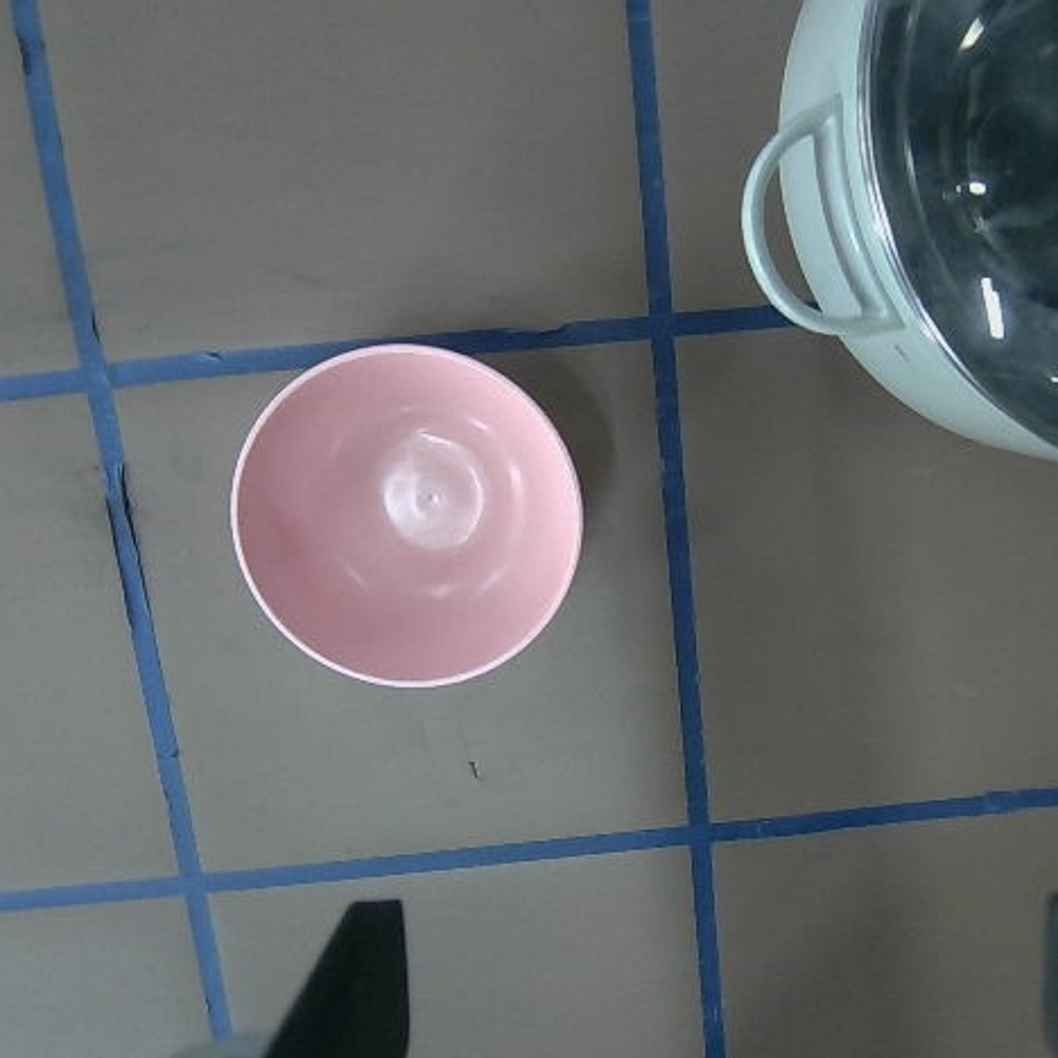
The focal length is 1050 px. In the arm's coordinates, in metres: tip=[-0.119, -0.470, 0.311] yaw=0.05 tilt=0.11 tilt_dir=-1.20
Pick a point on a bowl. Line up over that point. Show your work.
Bowl: at (408, 491)
Going straight down, the gripper lands at: (640, 532)
Offset right in the picture ~ -0.100 m
Offset up in the picture ~ 0.021 m
Picture right, in the arm's axes = (cos(yaw), sin(yaw)) = (cos(0.05), sin(0.05)) = (0.999, 0.050)
Picture up, in the arm's axes = (-sin(yaw), cos(yaw)) = (-0.050, 0.999)
Move = offset right * picture right + offset up * picture up = -0.100 * (0.999, 0.050) + 0.021 * (-0.050, 0.999) = (-0.101, 0.016) m
Target = tip + move = (-0.119, -0.470) + (-0.101, 0.016) = (-0.220, -0.454) m
Distance to move = sqrt((-0.101)**2 + 0.016**2) = 0.102 m
Lined up before moving (within 0.02 m)? 0.102 >= 0.02, so no
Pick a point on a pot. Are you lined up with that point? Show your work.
Pot: at (1020, 191)
Going straight down, the gripper lands at: (640, 532)
Offset right in the picture ~ 0.145 m
Offset up in the picture ~ 0.140 m
Picture right, in the arm's axes = (cos(yaw), sin(yaw)) = (cos(0.05), sin(0.05)) = (0.999, 0.050)
Picture up, in the arm's axes = (-sin(yaw), cos(yaw)) = (-0.050, 0.999)
Move = offset right * picture right + offset up * picture up = 0.145 * (0.999, 0.050) + 0.140 * (-0.050, 0.999) = (0.138, 0.147) m
Target = tip + move = (-0.119, -0.470) + (0.138, 0.147) = (0.019, -0.323) m
Distance to move = sqrt(0.138**2 + 0.147**2) = 0.202 m
Lined up (within 0.02 m)? 0.202 >= 0.02, so no
